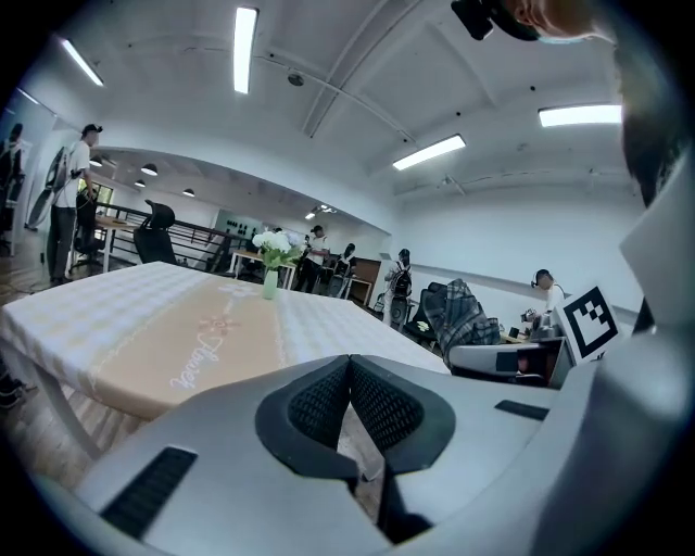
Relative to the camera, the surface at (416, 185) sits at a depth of 300 centimeters.
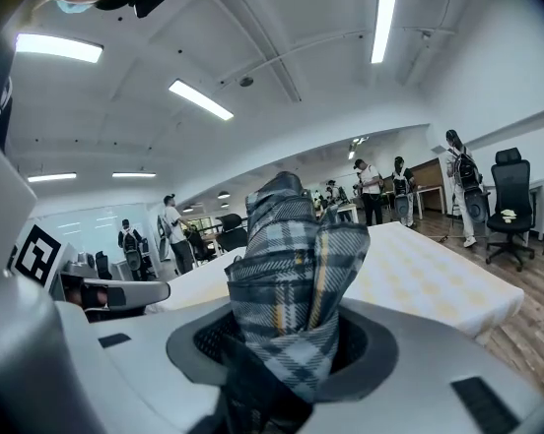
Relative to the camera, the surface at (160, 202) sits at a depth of 453 centimeters.
